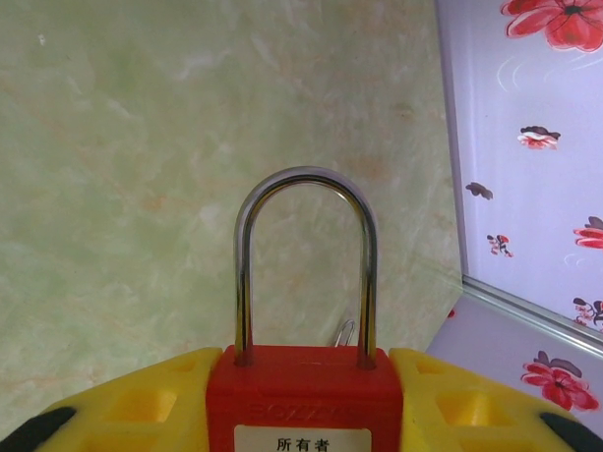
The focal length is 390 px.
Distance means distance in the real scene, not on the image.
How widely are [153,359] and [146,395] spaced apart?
23.1 cm

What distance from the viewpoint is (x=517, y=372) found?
2.402ft

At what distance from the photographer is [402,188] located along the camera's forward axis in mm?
462

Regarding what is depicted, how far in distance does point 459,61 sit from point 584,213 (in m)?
0.27

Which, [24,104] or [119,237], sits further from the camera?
[119,237]

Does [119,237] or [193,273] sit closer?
[119,237]

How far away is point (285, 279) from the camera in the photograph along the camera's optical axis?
0.36 meters

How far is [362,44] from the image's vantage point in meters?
0.32

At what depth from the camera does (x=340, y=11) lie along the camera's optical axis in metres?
0.29

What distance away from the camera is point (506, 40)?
0.40 meters

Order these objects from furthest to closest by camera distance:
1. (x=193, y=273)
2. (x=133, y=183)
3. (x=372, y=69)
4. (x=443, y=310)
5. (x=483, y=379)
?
1. (x=443, y=310)
2. (x=372, y=69)
3. (x=193, y=273)
4. (x=133, y=183)
5. (x=483, y=379)

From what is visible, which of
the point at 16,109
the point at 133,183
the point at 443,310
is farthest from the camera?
the point at 443,310

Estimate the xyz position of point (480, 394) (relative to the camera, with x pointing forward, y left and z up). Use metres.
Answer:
(0.070, -0.033, -0.031)

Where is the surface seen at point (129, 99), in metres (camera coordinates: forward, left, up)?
(0.205, 0.092, 0.068)

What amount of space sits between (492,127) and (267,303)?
1.207ft

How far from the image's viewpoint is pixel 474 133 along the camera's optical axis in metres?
0.52

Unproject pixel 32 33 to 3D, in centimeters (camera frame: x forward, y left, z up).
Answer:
(16.7, 11.8, 8.4)

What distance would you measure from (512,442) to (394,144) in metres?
0.38

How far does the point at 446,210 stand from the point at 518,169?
0.371 ft

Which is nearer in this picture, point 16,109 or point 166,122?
point 16,109

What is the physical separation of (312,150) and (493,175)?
1.174 feet

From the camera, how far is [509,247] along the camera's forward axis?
2.198 feet

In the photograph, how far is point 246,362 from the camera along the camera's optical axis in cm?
8.2
